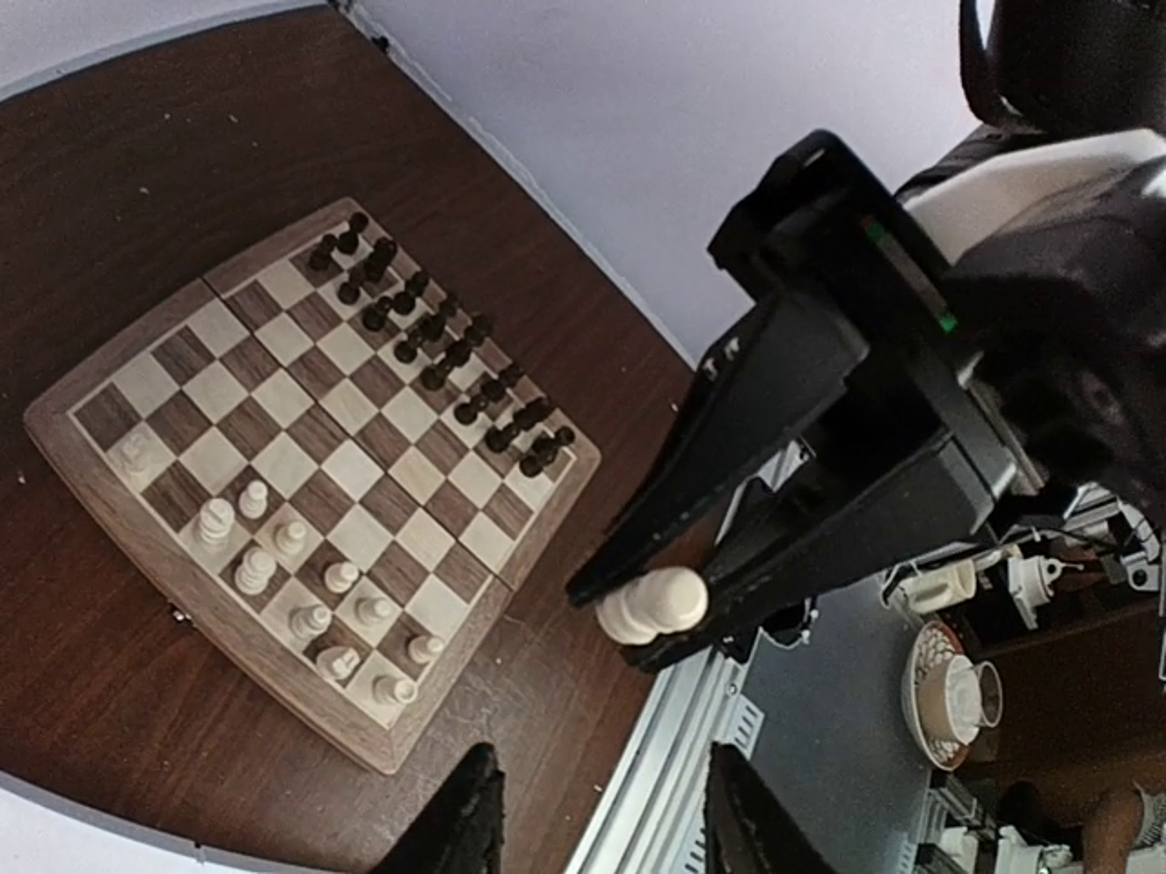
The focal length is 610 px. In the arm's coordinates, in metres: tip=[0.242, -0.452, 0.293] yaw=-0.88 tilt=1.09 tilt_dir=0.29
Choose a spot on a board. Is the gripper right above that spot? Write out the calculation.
Board: pixel (252, 377)
Going straight down, the gripper lands at: (303, 753)
Error right in the picture ≈ -0.080 m
Error up in the picture ≈ 0.201 m
Picture right, in the arm's axes = (cos(yaw), sin(yaw)) = (cos(-0.88), sin(-0.88)) = (0.637, -0.771)
Picture up, in the arm's axes = (-sin(yaw), cos(yaw)) = (0.771, 0.637)
Move = error right × picture right + error up × picture up = -0.080 × (0.637, -0.771) + 0.201 × (0.771, 0.637) = (0.104, 0.190) m
New position = tip + move = (0.242, -0.452) + (0.104, 0.190) = (0.346, -0.262) m
Distance to move = √(0.104² + 0.190²) = 0.217 m
Lined up (within 0.02 m)? 0.217 ≥ 0.02, so no
